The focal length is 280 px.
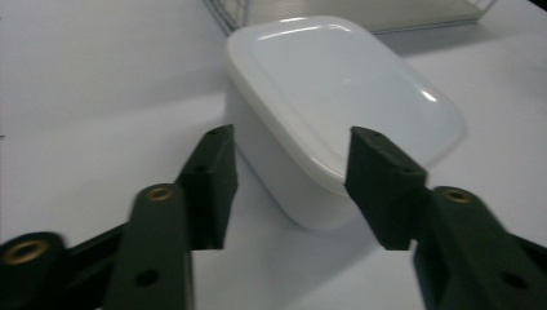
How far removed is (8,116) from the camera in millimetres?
173

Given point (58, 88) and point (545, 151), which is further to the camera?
point (545, 151)

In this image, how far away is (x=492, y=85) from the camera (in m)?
0.324

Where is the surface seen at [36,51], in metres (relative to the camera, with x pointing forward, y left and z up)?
(0.207, 0.177, 0.078)

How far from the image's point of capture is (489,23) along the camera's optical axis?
436mm

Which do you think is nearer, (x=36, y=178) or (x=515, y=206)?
(x=36, y=178)

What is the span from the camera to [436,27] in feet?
1.258

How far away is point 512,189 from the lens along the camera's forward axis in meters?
0.229

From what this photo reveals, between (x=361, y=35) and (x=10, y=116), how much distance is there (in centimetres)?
23.8

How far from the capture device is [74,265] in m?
0.061

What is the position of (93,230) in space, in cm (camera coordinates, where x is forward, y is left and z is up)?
(14.5, 9.4, -3.9)

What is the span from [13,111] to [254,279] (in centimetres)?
18.2

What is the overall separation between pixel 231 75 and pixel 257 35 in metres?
0.038

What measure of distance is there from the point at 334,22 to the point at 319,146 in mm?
118

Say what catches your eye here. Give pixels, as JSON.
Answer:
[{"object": "container", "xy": [342, 122]}]

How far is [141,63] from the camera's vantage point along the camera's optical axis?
0.730ft

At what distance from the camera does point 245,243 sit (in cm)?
15.7

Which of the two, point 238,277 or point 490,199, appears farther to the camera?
point 490,199
